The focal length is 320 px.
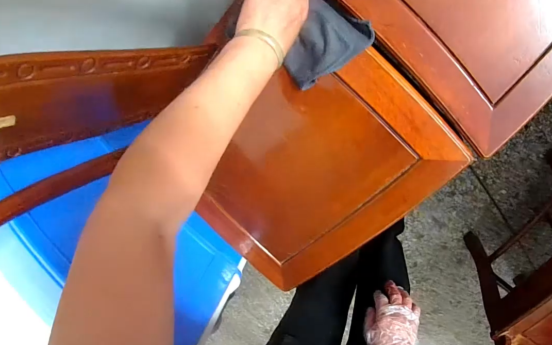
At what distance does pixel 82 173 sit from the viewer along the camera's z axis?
15.34 inches

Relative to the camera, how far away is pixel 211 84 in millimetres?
259

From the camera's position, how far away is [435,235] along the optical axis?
0.918 meters

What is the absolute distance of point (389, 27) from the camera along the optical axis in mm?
345

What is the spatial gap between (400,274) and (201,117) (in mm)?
593

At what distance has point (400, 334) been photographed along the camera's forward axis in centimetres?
43.7

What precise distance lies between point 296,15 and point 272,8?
1.15 inches

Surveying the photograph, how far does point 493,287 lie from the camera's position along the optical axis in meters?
0.653

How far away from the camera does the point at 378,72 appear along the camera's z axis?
1.213ft

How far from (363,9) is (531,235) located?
977mm

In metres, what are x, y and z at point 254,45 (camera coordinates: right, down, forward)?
(-0.022, -0.121, 0.287)

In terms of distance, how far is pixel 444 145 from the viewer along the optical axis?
379 millimetres

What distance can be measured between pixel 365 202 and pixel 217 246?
0.275 m

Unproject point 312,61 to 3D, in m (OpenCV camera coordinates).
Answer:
(0.045, -0.140, 0.379)

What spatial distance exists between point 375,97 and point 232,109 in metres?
0.207

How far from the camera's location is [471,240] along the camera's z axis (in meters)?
0.859

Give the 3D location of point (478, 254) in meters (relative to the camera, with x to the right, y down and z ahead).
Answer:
(0.586, 0.255, 0.770)

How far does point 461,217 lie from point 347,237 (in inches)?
23.13
